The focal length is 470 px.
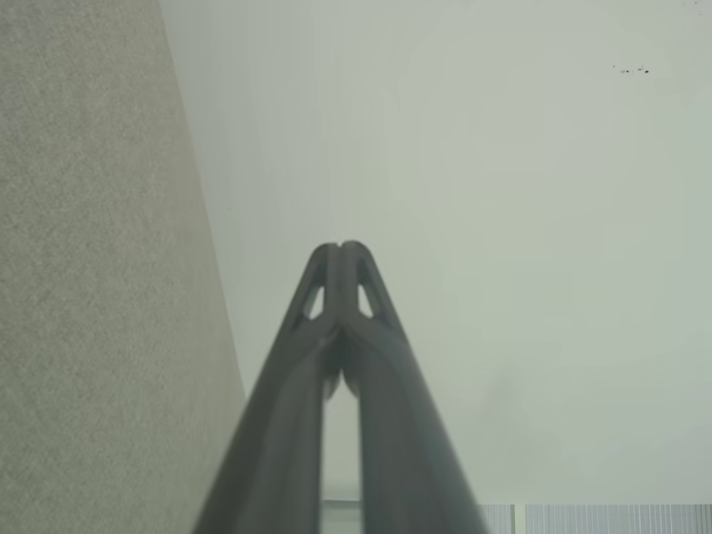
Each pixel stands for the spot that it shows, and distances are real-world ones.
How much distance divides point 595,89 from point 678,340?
43.3cm

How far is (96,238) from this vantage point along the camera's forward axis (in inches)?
9.05

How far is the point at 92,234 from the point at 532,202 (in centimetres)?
53.4

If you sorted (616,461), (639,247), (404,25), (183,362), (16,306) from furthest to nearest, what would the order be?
(616,461)
(639,247)
(404,25)
(183,362)
(16,306)

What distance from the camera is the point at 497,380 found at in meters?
0.802

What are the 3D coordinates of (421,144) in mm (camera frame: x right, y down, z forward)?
(82, -155, 576)

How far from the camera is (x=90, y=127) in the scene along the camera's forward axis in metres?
0.220

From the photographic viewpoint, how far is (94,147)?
0.224 meters

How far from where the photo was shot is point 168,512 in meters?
0.326

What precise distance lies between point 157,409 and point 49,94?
0.201m

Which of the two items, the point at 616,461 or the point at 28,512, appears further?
the point at 616,461

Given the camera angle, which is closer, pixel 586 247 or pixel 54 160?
pixel 54 160

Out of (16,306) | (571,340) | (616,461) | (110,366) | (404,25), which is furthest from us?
(616,461)

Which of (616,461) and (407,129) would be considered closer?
(407,129)

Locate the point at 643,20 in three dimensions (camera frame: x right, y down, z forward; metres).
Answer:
(0.320, -0.273, 0.483)

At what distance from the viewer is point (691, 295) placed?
67.0 centimetres

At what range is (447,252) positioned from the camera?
26.14 inches

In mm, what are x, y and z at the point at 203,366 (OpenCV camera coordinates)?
(-124, 81, 385)

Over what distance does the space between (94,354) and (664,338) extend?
0.780 metres

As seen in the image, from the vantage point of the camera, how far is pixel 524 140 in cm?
56.5

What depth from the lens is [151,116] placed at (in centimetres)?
28.1

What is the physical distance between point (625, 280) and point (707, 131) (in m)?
0.226

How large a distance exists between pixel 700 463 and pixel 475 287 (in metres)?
0.582
